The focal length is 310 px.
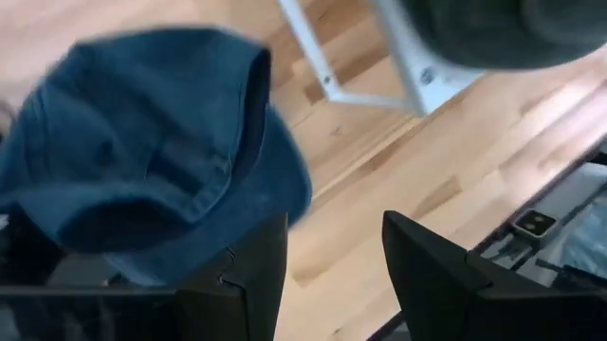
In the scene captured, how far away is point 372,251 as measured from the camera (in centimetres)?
38.6

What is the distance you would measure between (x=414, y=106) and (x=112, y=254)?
21.8 centimetres

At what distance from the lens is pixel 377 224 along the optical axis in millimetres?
378

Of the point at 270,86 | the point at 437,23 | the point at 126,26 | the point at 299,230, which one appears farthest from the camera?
the point at 299,230

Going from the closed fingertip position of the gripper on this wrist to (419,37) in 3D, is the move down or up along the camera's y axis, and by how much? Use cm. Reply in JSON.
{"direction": "up", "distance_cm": 9.6}

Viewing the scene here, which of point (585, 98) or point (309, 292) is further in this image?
point (585, 98)

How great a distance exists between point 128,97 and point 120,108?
1.1 cm

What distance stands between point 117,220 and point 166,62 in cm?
12.2

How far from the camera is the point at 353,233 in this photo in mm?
368

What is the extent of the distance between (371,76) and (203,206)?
21.3 cm

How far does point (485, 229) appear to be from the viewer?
459mm

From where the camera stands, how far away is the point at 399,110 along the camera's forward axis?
34.7cm

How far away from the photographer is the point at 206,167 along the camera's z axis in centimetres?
27.6

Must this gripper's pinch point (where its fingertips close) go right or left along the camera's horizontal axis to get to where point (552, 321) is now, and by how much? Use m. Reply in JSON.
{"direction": "right", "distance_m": 0.022}

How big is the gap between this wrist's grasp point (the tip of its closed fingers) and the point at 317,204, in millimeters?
229

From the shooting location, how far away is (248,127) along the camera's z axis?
25.9 cm

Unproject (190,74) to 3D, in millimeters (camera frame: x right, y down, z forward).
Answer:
(-90, -77, 238)

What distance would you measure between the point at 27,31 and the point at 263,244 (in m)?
0.259

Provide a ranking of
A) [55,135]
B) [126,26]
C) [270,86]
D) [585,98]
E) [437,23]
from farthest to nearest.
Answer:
[585,98] > [270,86] > [126,26] > [55,135] > [437,23]

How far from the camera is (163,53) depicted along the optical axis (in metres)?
0.233

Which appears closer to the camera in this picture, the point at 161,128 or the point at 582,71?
the point at 161,128

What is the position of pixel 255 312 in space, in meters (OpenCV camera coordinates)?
(-0.010, 0.029, 0.064)

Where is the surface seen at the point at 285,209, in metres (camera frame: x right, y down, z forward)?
(-0.021, 0.037, 0.311)

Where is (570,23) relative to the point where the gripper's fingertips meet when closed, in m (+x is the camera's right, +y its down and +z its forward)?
(0.112, -0.088, 0.031)

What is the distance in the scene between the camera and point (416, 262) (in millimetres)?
75

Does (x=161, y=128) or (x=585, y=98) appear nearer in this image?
(x=161, y=128)

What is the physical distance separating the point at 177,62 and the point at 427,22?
17.9 cm
